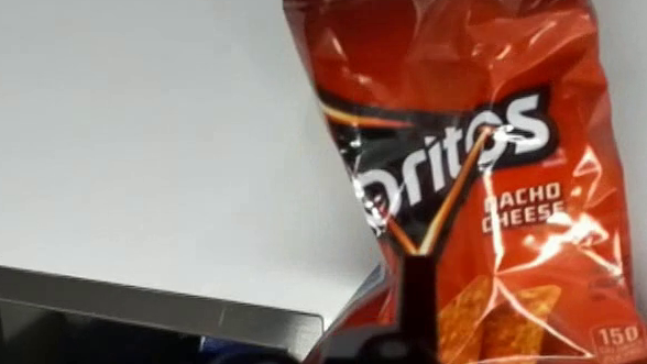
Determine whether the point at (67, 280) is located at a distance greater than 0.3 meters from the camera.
yes

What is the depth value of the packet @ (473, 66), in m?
0.194 meters

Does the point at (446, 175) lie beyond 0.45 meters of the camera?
no

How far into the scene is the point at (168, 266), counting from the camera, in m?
0.370 meters

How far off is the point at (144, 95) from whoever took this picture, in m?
0.356 meters

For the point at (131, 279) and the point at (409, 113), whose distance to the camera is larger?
the point at (131, 279)

